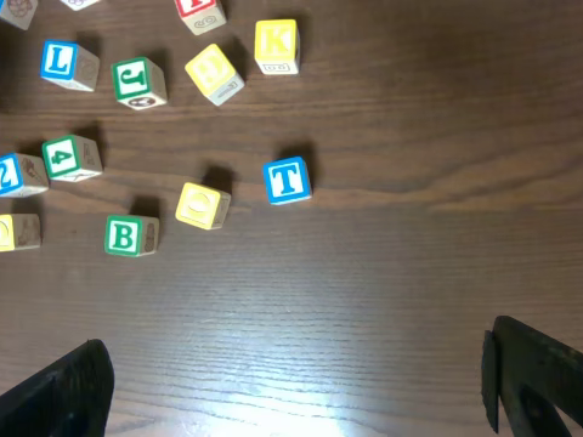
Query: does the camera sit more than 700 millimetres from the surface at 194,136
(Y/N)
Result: N
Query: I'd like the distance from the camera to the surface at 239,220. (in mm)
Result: roughly 326 millimetres
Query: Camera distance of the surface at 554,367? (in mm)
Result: roughly 72 millimetres
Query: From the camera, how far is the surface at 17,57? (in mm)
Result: roughly 351 millimetres
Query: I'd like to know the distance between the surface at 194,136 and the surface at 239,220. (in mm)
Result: roughly 80 millimetres
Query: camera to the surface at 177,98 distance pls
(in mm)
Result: roughly 331 millimetres
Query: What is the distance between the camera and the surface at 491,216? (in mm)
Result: roughly 299 millimetres
